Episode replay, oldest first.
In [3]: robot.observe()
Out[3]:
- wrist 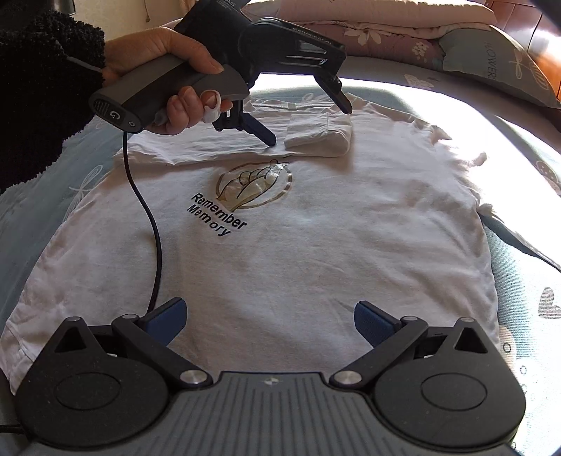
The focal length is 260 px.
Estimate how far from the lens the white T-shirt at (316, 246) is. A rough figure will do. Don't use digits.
eight inches
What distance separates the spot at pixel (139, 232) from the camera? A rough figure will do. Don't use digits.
nine inches
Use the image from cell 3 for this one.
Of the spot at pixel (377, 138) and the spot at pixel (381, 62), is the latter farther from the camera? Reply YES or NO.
YES
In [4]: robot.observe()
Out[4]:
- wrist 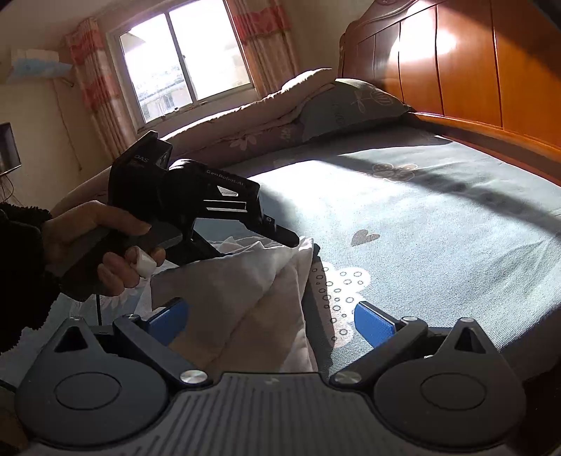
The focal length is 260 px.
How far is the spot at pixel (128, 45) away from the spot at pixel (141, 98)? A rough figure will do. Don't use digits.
thirty inches
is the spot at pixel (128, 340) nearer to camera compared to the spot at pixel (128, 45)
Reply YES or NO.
YES
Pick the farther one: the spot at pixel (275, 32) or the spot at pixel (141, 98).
the spot at pixel (141, 98)
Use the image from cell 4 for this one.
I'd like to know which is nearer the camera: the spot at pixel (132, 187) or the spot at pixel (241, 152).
the spot at pixel (132, 187)
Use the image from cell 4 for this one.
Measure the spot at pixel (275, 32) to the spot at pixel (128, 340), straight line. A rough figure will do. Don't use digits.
one hundred six inches
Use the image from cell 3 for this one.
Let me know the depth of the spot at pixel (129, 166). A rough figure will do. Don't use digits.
thirteen inches
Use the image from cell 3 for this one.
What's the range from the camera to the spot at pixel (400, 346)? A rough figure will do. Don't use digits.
three inches
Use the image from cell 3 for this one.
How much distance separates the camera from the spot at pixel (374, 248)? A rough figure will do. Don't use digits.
eight inches
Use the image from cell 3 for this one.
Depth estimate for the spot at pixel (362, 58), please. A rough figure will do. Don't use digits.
twenty-four inches
